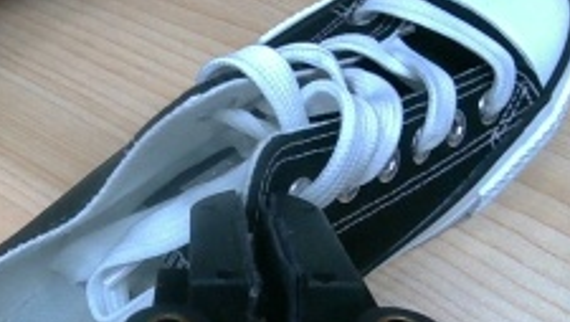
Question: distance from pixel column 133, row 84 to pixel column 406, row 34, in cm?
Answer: Around 10.4cm.

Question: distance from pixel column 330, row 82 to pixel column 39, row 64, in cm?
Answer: Around 13.8cm.

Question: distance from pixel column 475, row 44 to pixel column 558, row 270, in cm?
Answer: Around 8.6cm.

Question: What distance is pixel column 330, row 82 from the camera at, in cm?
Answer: Its depth is about 12.6cm.

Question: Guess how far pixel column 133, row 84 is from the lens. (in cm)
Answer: Close to 21.2cm.

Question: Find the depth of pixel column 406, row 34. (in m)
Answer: The depth is 0.165m.

